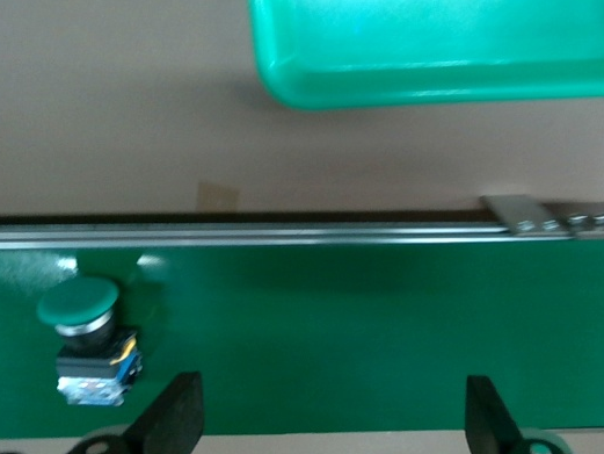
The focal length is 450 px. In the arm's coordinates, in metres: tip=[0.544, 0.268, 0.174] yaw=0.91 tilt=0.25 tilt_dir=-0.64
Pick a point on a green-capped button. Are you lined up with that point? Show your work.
Green-capped button: pixel (78, 300)
Spot straight below the gripper: (346, 259)
Error right in the image: about -0.157 m
Error up in the image: about -0.018 m
Image right, in the arm's axes = (cos(yaw), sin(yaw)) = (cos(0.91), sin(0.91)) = (0.614, 0.790)
Image up, in the arm's axes = (-sin(yaw), cos(yaw)) = (-0.790, 0.614)
Move = error right * image right + error up * image up = -0.157 * (0.614, 0.790) + (-0.018) * (-0.790, 0.614) = (-0.082, -0.135) m
Goal = tip + move = (0.544, 0.268) + (-0.082, -0.135) = (0.462, 0.133) m
Length of the move = sqrt((-0.082)^2 + (-0.135)^2) = 0.158 m
Lined up (within 0.02 m)? 0.158 >= 0.02, so no
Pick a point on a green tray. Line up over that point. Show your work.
Green tray: pixel (361, 23)
Spot straight below the gripper: (346, 259)
Error right in the image: about 0.011 m
Error up in the image: about 0.131 m
Image right, in the arm's axes = (cos(yaw), sin(yaw)) = (cos(0.91), sin(0.91)) = (0.614, 0.790)
Image up, in the arm's axes = (-sin(yaw), cos(yaw)) = (-0.790, 0.614)
Move = error right * image right + error up * image up = 0.011 * (0.614, 0.790) + 0.131 * (-0.790, 0.614) = (-0.097, 0.089) m
Goal = tip + move = (0.544, 0.268) + (-0.097, 0.089) = (0.447, 0.357) m
Length of the move = sqrt((-0.097)^2 + 0.089^2) = 0.132 m
Lined up before moving (within 0.02 m)? 0.132 >= 0.02, so no
